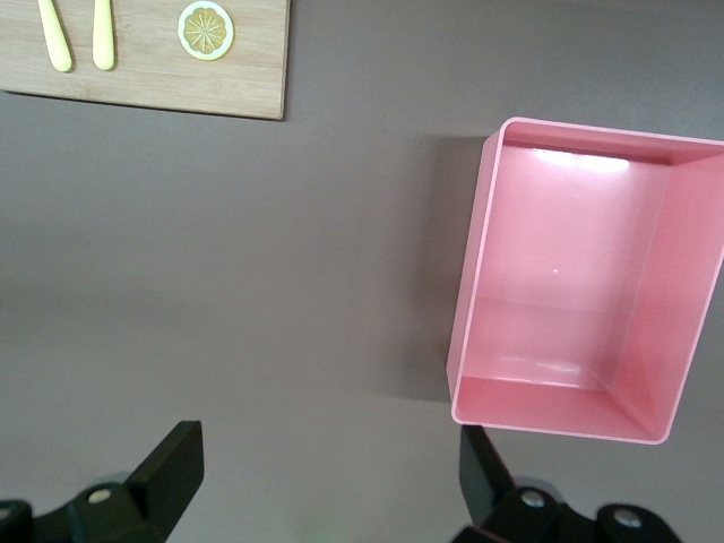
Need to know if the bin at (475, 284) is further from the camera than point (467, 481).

Yes

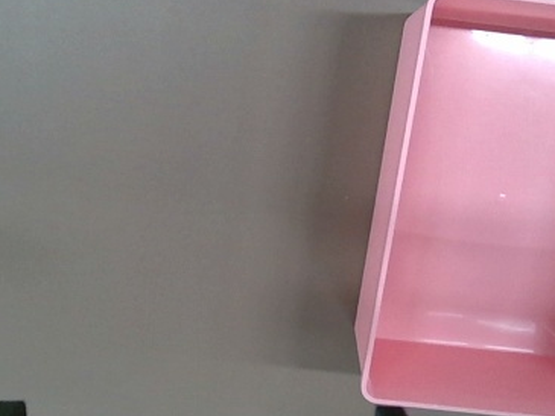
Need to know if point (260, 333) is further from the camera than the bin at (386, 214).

Yes

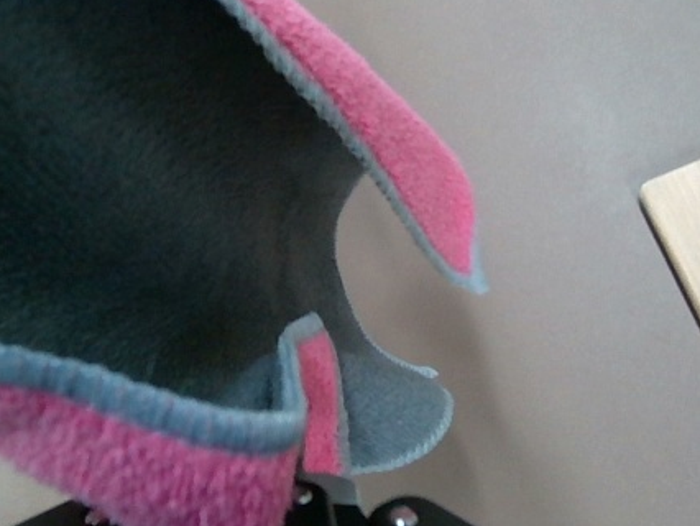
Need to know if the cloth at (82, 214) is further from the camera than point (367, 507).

No

